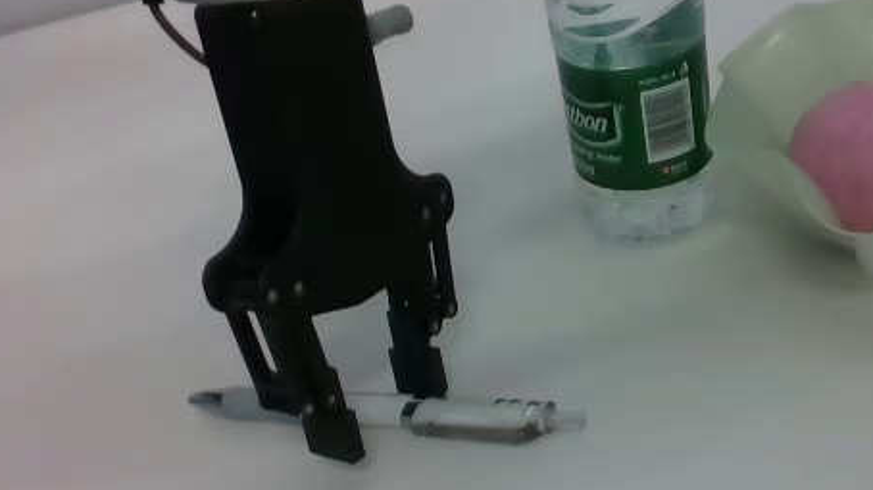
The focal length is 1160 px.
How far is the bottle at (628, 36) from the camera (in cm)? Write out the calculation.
Physical size ≈ 5.8 cm
Endpoints: (552, 46), (705, 27)
Size in the image = sqrt((705 - 552)^2 + (46 - 27)^2) = 154 px
Distance from the camera = focal length * physical size / size in the image = 1160 * 5.8 / 154 = 43.7 cm
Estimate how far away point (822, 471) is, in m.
0.368
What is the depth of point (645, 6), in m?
0.424
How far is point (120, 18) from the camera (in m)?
0.776
